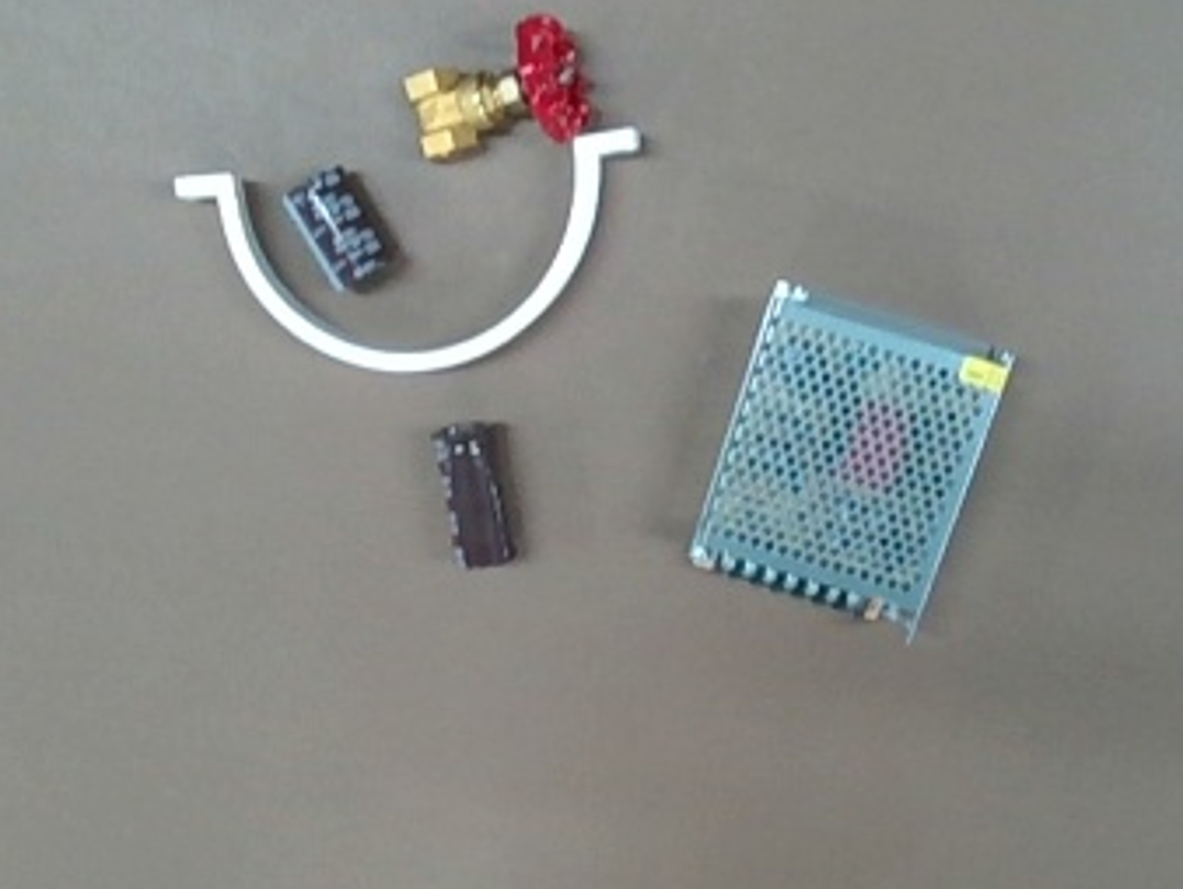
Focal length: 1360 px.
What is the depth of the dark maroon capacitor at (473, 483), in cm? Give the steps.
True size ≈ 6.4 cm
Edge pixels: (468, 425), (482, 568)
Size in pixels = √((482 - 468)² + (568 - 425)²) = 144 px
Depth = focal length · true size / size in pixels = 1360 · 6.4 / 144 = 60.4 cm
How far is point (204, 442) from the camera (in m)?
0.622
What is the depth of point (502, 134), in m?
0.584
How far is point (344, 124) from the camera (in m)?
0.589
